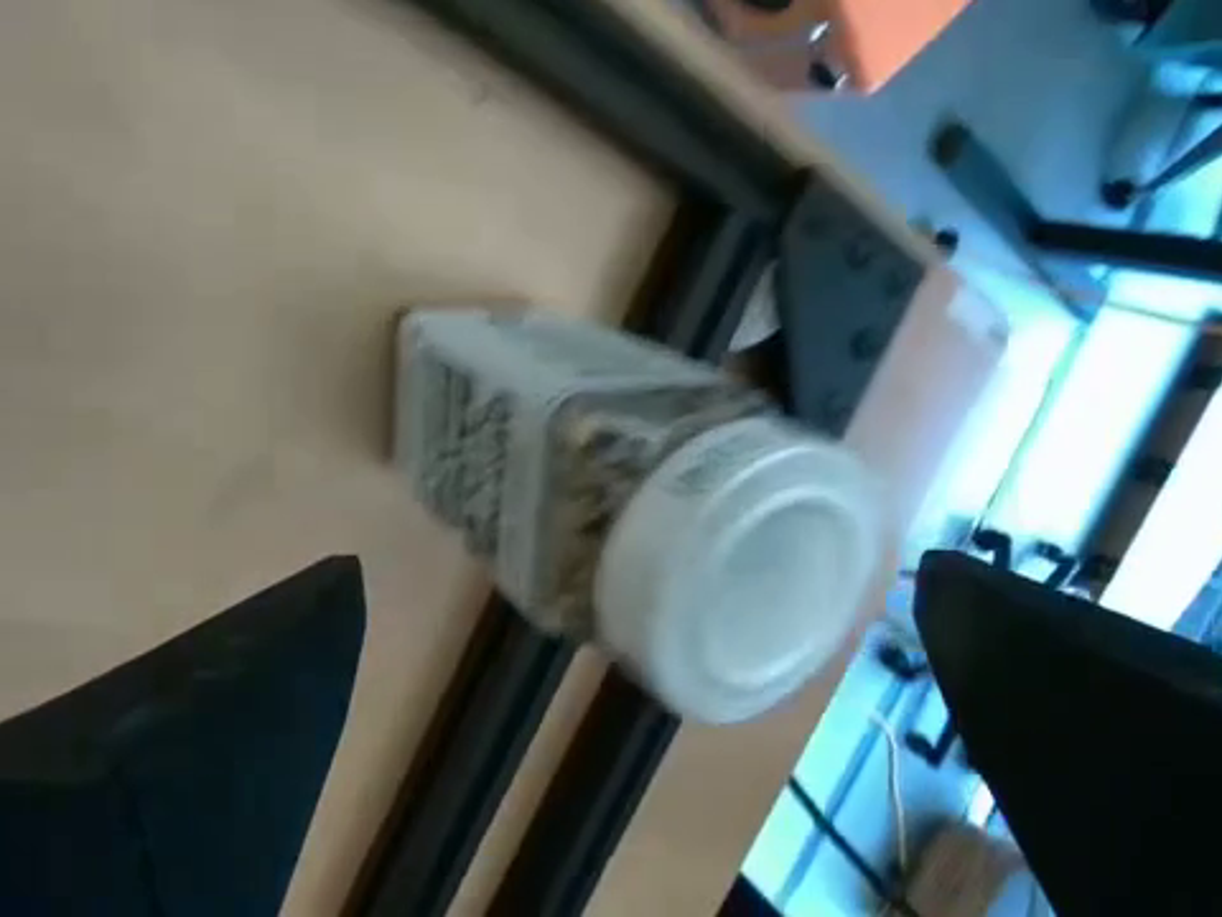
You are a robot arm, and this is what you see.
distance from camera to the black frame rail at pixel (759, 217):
216 millimeters
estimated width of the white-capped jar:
54 millimeters
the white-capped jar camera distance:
117 millimeters
